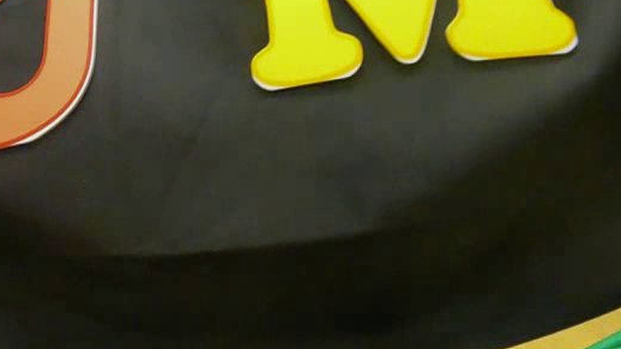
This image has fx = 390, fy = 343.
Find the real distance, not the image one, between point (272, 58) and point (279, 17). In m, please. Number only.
0.047

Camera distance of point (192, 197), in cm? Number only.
33.2

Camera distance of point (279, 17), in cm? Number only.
32.9

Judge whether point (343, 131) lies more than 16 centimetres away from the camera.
Yep.

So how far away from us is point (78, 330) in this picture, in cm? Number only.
33.9

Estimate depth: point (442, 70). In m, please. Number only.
0.321

